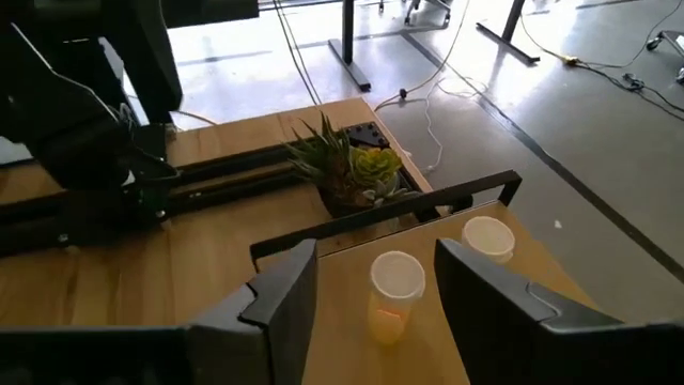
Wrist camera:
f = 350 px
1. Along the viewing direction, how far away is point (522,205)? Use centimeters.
It's 163.0cm away.
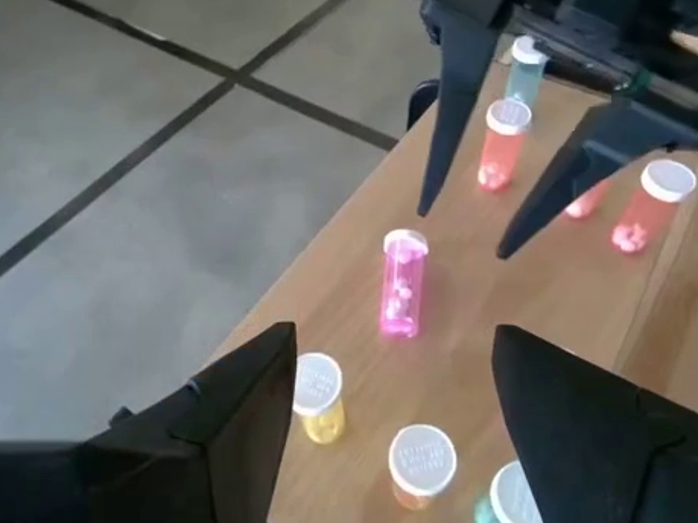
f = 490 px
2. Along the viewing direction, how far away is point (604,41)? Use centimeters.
It's 18.3cm away.
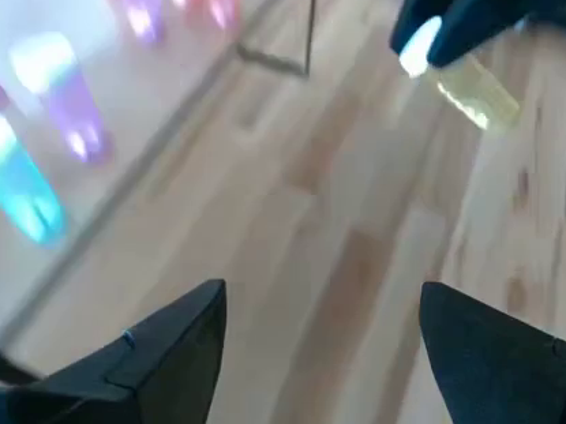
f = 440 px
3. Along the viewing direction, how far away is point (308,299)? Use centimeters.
It's 36.6cm away.
